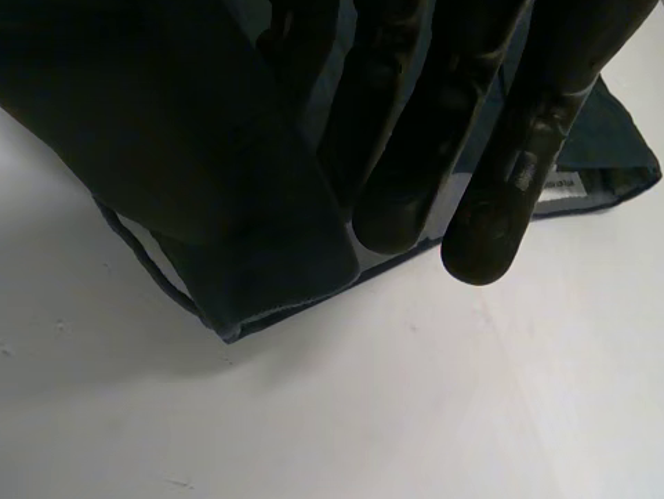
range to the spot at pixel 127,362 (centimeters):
16.0
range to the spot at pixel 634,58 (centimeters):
55.1
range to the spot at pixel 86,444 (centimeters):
14.7
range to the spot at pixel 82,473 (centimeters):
14.4
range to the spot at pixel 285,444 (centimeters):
18.0
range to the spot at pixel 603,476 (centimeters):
27.3
